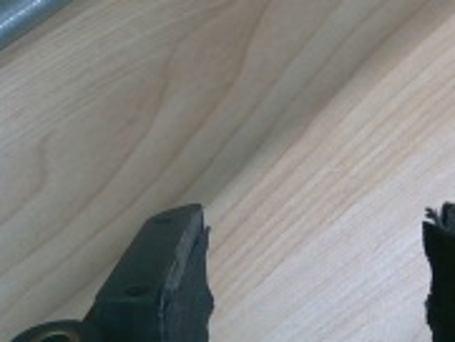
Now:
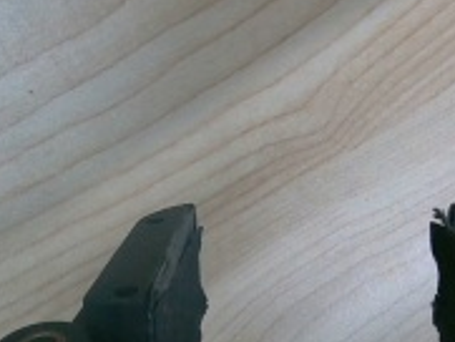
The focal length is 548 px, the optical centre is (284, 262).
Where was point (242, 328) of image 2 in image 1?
out of view
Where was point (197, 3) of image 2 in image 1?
[37, 240]
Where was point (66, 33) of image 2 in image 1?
out of view
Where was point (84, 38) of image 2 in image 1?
out of view
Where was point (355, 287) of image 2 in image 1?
out of view
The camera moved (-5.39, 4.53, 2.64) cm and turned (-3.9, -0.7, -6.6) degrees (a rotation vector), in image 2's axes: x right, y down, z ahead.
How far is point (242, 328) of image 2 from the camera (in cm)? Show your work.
Same point in image 1: out of view, so can't triangulate
Estimated depth ≈ 16.5 cm
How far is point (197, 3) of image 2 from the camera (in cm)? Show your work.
Same point in image 1: (37, 240)
Lens distortion: small
Without the rotation = (37, 240) rotated by (3.9, 0.7, 6.6) degrees = (50, 175)
Parallax in y = 175 − 3 = 172 px
Pixels from centre = 175 − 262 = -87 px
Depth = (focal length × move down − pixels from centre × move ahead) ÷ parallax = (548 × 4.53 − (-87) × 2.64) ÷ 172 = (2482.44 − (-229.68)) ÷ 172 = 2712.12 ÷ 172 = 15.8 cm
